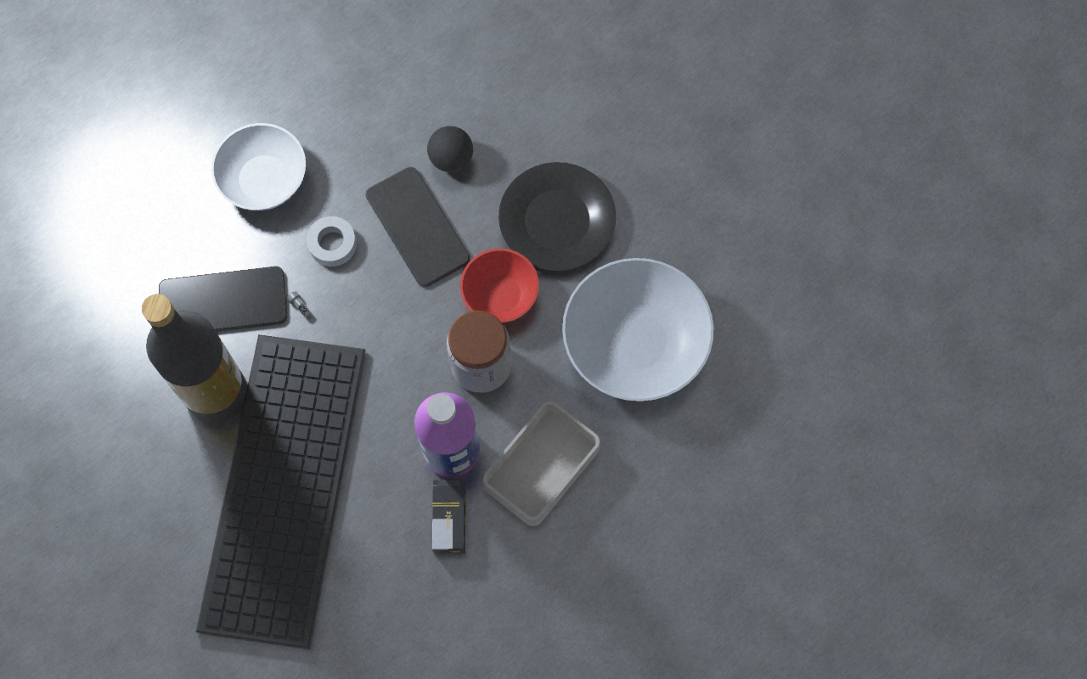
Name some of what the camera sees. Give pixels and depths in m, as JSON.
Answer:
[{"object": "bowl", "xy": [258, 166], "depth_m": 2.005}]

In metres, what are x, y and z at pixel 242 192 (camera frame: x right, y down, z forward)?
(-0.373, -0.182, 1.993)

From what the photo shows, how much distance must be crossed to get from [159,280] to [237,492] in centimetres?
29.3

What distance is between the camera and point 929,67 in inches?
80.52

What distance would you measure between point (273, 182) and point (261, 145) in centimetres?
4.9

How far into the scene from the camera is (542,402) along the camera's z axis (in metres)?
1.909

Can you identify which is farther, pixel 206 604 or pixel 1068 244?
pixel 1068 244

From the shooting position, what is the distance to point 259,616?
1.818 m

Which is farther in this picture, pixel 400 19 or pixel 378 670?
pixel 400 19

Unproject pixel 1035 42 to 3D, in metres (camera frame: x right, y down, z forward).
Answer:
(0.628, -0.379, 2.055)

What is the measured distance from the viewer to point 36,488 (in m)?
1.881

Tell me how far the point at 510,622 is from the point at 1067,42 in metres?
1.021

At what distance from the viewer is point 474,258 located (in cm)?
193.1

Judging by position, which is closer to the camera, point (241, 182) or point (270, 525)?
point (270, 525)

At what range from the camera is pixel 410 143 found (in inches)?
79.43

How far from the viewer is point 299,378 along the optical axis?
74.93 inches

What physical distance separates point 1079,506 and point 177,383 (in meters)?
1.036

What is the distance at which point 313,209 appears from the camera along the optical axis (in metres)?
1.990
